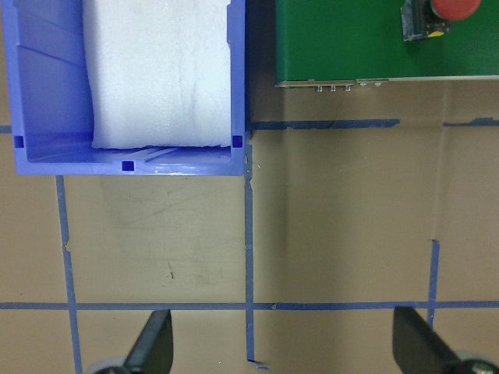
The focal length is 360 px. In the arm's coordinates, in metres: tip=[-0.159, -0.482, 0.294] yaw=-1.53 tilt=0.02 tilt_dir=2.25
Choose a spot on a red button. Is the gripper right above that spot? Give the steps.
Red button: pixel (456, 13)
Where the gripper would land: (266, 204)
Gap right in the image ~ 0.167 m
Gap up in the image ~ 0.184 m
Image right, in the arm's axes = (cos(yaw), sin(yaw)) = (cos(-1.53), sin(-1.53)) = (0.041, -0.999)
Image up, in the arm's axes = (-sin(yaw), cos(yaw)) = (0.999, 0.041)
Move = gap right * image right + gap up * image up = 0.167 * (0.041, -0.999) + 0.184 * (0.999, 0.041) = (0.191, -0.159) m
Target = tip + move = (-0.159, -0.482) + (0.191, -0.159) = (0.032, -0.641) m
Length of the move = sqrt(0.191**2 + (-0.159)**2) = 0.249 m
Lined up (within 0.02 m)? 0.249 >= 0.02, so no
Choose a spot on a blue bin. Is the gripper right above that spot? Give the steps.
Blue bin: pixel (49, 87)
Where the gripper would land: (266, 204)
Gap right in the image ~ -0.208 m
Gap up in the image ~ 0.135 m
Image right, in the arm's axes = (cos(yaw), sin(yaw)) = (cos(-1.53), sin(-1.53)) = (0.041, -0.999)
Image up, in the arm's axes = (-sin(yaw), cos(yaw)) = (0.999, 0.041)
Move = gap right * image right + gap up * image up = -0.208 * (0.041, -0.999) + 0.135 * (0.999, 0.041) = (0.126, 0.213) m
Target = tip + move = (-0.159, -0.482) + (0.126, 0.213) = (-0.033, -0.269) m
Length of the move = sqrt(0.126**2 + 0.213**2) = 0.247 m
Lined up (within 0.02 m)? 0.247 >= 0.02, so no
